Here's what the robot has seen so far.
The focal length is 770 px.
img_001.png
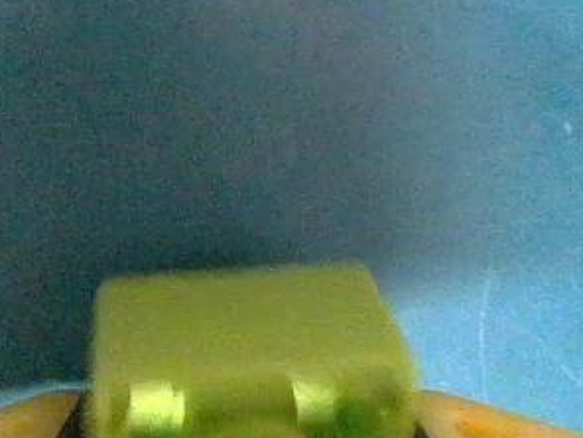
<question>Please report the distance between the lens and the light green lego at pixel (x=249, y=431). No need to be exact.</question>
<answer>I'd say 0.08 m.</answer>
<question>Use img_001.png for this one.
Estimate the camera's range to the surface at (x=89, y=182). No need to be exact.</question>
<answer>Roughly 0.10 m from the viewpoint.</answer>
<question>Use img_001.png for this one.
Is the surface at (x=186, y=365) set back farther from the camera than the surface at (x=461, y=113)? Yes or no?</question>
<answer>no</answer>
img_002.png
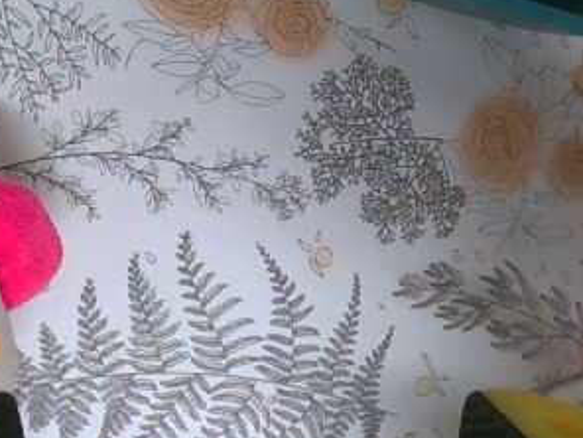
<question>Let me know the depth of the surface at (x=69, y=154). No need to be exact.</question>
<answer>It's about 0.25 m away.</answer>
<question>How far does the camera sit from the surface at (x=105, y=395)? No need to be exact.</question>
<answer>It's 0.27 m away.</answer>
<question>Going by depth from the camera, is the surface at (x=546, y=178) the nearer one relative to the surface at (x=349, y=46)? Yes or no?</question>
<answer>no</answer>
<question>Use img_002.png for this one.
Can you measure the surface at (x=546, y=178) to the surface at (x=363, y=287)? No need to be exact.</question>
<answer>I get 0.10 m.</answer>
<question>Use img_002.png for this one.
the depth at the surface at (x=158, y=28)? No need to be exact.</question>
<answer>Approximately 0.26 m.</answer>
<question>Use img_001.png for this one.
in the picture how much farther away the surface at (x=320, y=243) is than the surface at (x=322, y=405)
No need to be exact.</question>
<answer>0.02 m more distance.</answer>
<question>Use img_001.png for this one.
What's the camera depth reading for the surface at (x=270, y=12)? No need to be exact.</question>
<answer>0.10 m or so.</answer>
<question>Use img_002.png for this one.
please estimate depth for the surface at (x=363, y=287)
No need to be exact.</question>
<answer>The surface at (x=363, y=287) sits about 0.31 m away.</answer>
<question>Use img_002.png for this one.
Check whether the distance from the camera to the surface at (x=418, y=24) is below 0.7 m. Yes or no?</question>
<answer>yes</answer>
